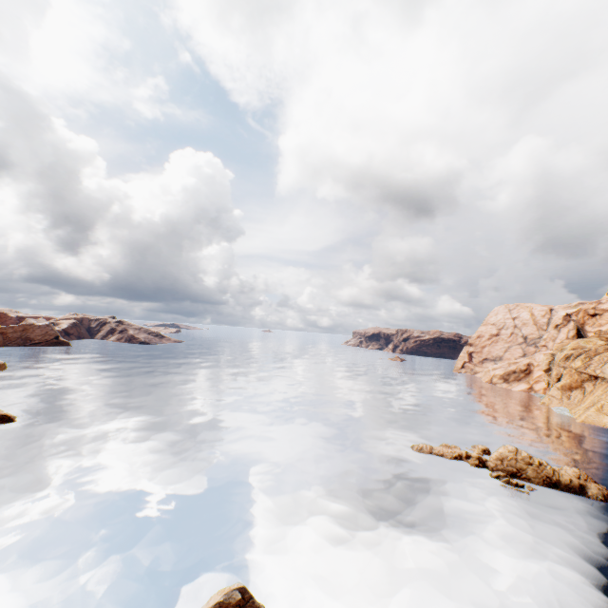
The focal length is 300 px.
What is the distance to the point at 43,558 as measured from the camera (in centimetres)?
1652

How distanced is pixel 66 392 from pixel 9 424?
1485 centimetres

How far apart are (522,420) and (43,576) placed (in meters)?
62.9

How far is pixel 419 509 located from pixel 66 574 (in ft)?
74.8

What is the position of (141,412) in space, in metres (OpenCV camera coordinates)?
(-22.14, 14.78, 41.31)

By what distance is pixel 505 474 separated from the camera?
29.3 meters

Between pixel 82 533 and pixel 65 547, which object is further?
pixel 82 533

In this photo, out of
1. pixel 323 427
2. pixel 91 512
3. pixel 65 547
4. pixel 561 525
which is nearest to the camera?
pixel 65 547

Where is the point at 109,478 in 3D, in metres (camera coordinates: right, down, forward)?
(-15.82, 14.19, 24.75)

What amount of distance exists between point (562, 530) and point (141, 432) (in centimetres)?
3958

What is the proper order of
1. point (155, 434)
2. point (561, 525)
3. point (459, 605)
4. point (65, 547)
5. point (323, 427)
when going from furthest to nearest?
point (323, 427)
point (155, 434)
point (561, 525)
point (65, 547)
point (459, 605)

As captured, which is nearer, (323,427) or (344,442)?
(344,442)

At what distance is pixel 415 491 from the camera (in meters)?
26.3

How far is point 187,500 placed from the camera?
22.7 metres

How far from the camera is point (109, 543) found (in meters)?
17.9

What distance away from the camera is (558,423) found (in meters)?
52.1

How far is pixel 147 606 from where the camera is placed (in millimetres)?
14250

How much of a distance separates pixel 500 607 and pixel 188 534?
17.7m

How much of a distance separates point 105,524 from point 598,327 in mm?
105210

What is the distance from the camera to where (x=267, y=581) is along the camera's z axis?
16047 mm

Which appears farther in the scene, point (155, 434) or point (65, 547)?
point (155, 434)

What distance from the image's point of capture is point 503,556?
63.2ft

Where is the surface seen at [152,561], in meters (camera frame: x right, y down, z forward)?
(-8.38, 14.26, 16.81)
